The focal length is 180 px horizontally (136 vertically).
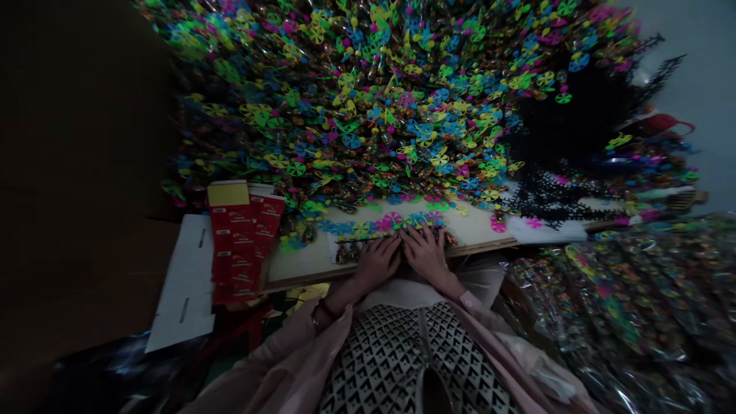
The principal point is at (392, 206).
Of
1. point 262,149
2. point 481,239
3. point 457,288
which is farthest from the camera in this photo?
point 481,239

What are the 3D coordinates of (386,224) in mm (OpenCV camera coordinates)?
(-16, 62, 467)

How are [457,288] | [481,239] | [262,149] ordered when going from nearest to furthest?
1. [457,288]
2. [262,149]
3. [481,239]

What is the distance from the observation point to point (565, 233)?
1.719 feet

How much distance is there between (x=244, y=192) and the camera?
414mm

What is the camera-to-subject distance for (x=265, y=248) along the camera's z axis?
16.67 inches

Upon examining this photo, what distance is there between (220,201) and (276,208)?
0.430 feet

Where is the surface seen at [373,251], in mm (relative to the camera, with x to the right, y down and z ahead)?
(-40, 123, 376)

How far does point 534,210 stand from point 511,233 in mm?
126

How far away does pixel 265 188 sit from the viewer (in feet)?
1.41

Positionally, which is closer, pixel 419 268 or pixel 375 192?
pixel 419 268

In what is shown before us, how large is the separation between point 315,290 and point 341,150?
3.360 feet

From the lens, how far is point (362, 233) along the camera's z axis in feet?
1.50

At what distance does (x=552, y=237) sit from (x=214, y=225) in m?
0.87

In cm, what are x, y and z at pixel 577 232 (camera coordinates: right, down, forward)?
(53.9, 10.1, 53.3)

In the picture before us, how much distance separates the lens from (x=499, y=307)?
1031 mm

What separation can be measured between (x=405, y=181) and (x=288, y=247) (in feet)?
1.22

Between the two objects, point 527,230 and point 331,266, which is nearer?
point 331,266

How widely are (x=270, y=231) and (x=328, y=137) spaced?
12.51 inches

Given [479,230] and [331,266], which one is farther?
[479,230]

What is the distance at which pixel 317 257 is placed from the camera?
46.5 cm

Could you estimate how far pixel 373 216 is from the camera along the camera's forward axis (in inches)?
19.26

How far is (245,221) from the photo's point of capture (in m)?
0.42
